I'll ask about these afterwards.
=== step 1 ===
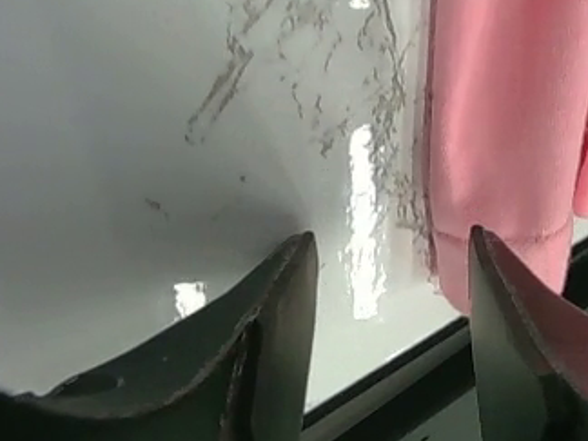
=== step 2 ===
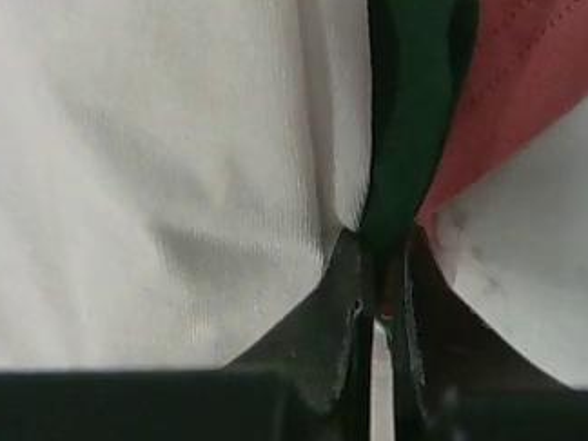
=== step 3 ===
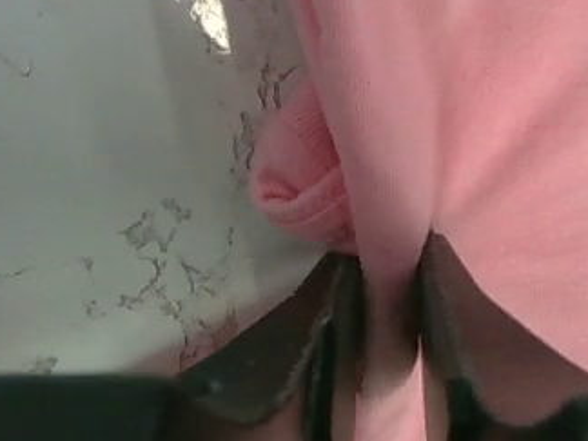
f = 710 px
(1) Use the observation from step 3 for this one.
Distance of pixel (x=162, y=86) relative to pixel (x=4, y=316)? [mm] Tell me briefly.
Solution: Roughly 49 mm.
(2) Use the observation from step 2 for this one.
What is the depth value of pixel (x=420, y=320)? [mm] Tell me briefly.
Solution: Looks like 94 mm.
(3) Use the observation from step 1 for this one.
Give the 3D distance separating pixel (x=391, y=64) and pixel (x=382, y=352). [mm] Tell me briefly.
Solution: 85 mm or so.
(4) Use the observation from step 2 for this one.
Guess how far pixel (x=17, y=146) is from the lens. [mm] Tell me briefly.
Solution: 224 mm or so.
